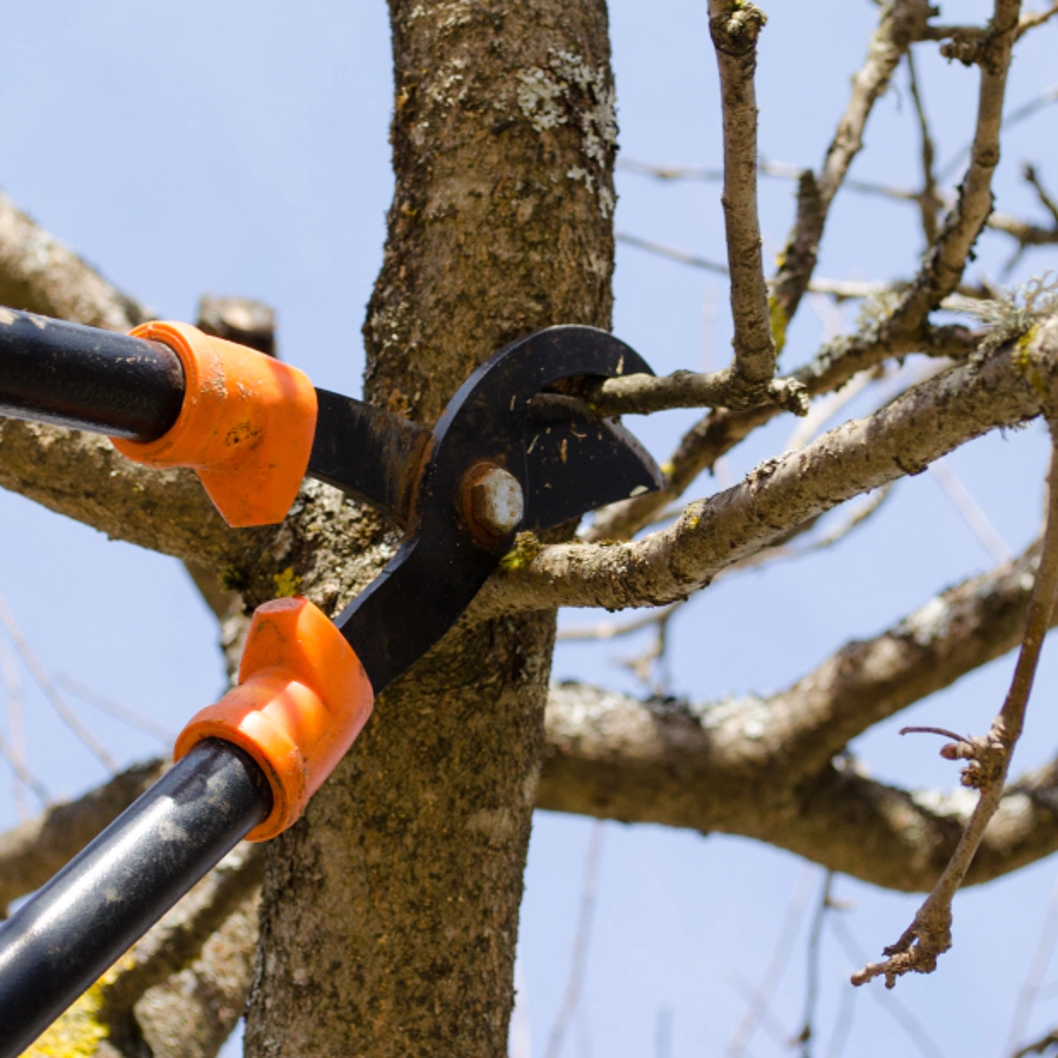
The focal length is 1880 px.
**Does the curved steel blade located at <445, 463> or the tree branch located at <786, 488> sit farther from the camera?**
The curved steel blade

**At what distance from the camera does the pivot bolt located at <493, 500> appear (centimetres)?**
49.4 cm

**Kindly provide the distance between the orange rubber grip located at <290, 706> and the pivot bolt located at <493, 500>. I need it in centimetres.**
7.9 cm

**Depth to pixel <452, 598>, please. I need it in centimetres.**
49.6 cm

**camera to the orange rubber grip located at <290, 706> distance pls
I need it in centimetres.**
45.6 cm

**Where along the depth axis is pixel <588, 461>, counting from the camera (centimetres)?**
53.4 cm

**How far is pixel <21, 259> from me, looking through this camera (centimetres)?**
88.5 cm

**So how far away from us is pixel <418, 526> in this picture (centimetres)?**
49.4 cm

